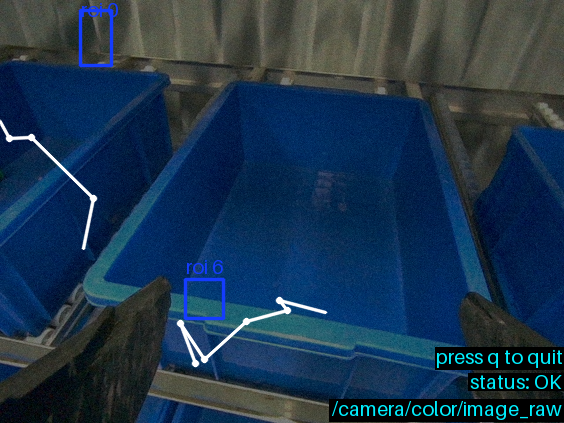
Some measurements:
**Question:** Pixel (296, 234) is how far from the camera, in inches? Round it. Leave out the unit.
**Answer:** 23

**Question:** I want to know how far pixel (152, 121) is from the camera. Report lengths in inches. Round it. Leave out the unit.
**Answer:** 24

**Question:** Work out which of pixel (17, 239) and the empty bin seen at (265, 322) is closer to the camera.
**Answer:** empty bin seen at (265, 322)

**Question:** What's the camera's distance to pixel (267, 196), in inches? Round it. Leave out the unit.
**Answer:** 26

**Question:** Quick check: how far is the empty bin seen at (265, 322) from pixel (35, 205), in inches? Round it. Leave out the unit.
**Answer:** 12

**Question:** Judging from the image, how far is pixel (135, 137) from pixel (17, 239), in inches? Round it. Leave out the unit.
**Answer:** 10

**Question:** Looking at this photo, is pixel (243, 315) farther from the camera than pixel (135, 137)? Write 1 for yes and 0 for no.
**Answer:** 0

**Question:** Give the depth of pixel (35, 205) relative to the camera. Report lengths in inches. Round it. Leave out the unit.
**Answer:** 15

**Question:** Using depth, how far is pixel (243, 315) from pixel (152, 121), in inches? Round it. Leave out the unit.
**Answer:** 18

